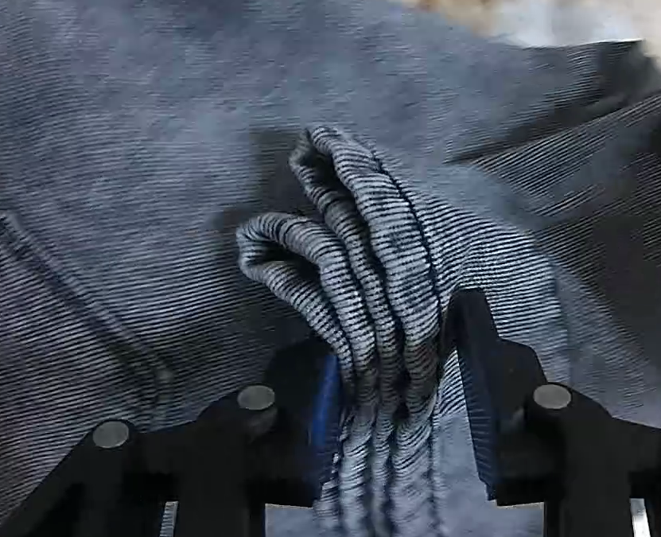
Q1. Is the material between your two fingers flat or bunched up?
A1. It's bunched up into several folds.

Q2. depth from camera for the jeans at (110, 166)
A2. About 116 mm from the camera.

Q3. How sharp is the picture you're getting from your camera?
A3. It's a bit soft and smeary, though the ribbed texture of the cloth still shows.

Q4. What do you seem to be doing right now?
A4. Gripping or handling a garment

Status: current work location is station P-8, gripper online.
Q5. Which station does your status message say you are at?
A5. The status message says I'm at station P-8.

